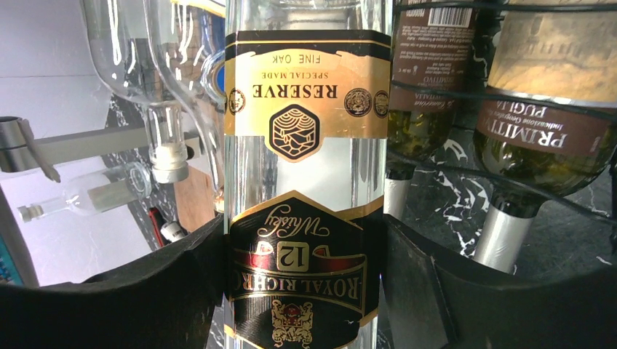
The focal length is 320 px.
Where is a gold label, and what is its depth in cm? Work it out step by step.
Pixel: (307, 80)
Edge pixels: (227, 96), (388, 96)
Size in the image = 388 - 227 = 161 px
Physical size ≈ 5.8 cm
Distance = focal length * physical size / size in the image = 320 * 5.8 / 161 = 11.5 cm
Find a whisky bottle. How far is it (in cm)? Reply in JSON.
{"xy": [307, 52], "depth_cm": 10.6}
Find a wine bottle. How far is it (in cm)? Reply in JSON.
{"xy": [543, 145], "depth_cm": 17.1}
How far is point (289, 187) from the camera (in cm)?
11.1
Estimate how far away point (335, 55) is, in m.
0.105
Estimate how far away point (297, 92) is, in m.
0.108
